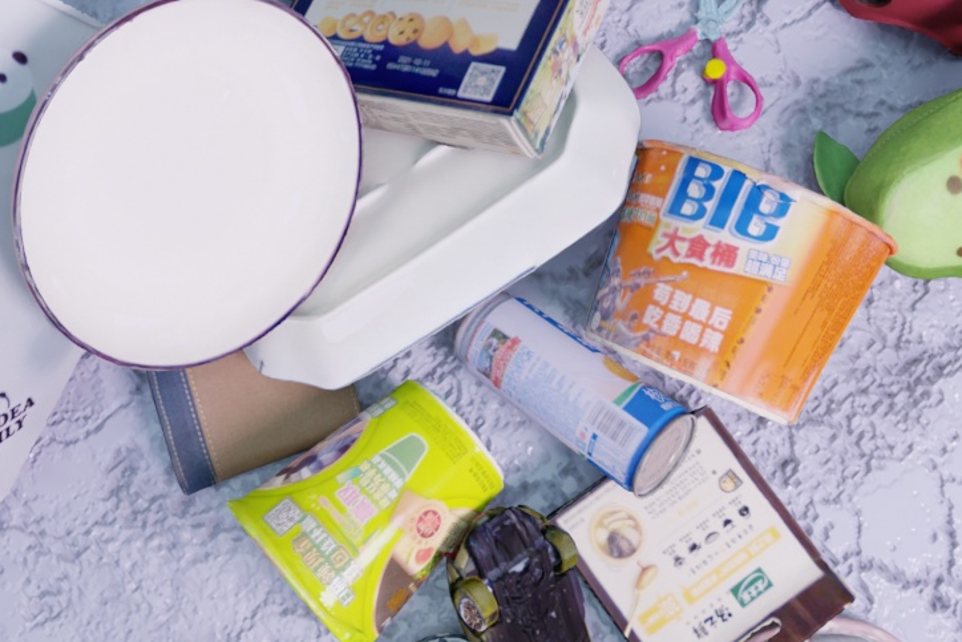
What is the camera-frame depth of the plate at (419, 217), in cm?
68.4
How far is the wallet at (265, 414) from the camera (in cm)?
71.5
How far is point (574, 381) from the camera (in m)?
0.65
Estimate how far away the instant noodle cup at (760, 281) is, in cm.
66.3
